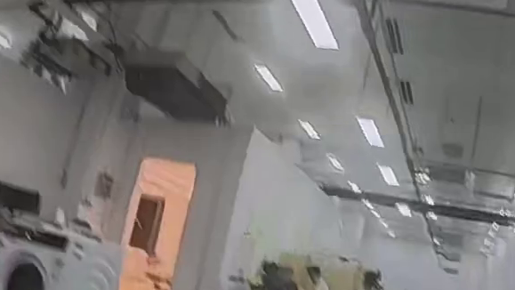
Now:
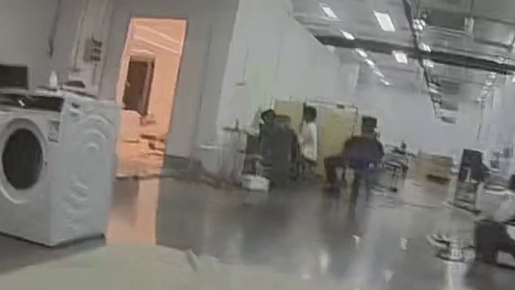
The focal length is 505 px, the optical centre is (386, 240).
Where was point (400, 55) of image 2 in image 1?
[404, 208]
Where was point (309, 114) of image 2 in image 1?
[312, 270]
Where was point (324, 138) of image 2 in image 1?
[329, 289]
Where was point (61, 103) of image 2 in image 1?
[66, 242]
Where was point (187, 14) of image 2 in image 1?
[197, 160]
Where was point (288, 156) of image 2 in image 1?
out of view
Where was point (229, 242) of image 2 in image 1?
out of view
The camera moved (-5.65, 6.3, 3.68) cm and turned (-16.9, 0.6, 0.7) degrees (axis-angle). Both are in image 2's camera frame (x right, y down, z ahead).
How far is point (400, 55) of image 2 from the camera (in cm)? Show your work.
In image 1: (404, 208)
Lens distortion: too large to triangulate
Estimated depth ≈ 776.0 cm
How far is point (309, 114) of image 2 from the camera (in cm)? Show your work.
In image 1: (312, 270)
Lens distortion: small
With the camera's turn undone = (312, 270) rotated by (16.9, -0.6, -0.7) degrees = (304, 120)
Disparity in y = 120 − 114 = 6 px, too small to triangulate
Estimated depth ≈ 698.1 cm
